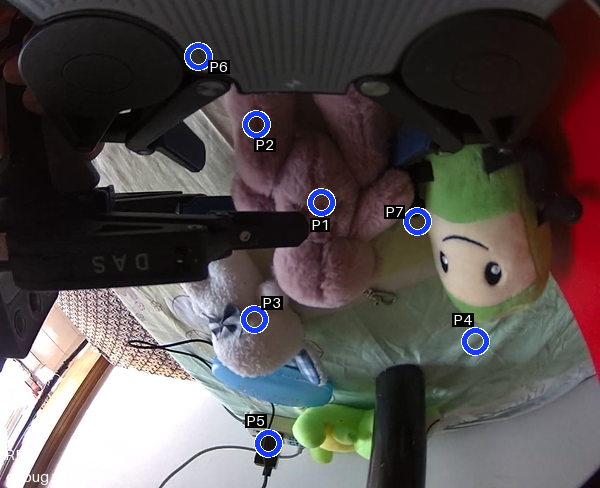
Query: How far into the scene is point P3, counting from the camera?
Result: Approx. 197 millimetres
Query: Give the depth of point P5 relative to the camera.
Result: Approx. 366 millimetres
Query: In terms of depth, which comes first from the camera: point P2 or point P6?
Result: Point P6
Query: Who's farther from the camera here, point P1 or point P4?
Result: Point P4
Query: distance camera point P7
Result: Approx. 175 millimetres
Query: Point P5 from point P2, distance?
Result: Approx. 456 millimetres
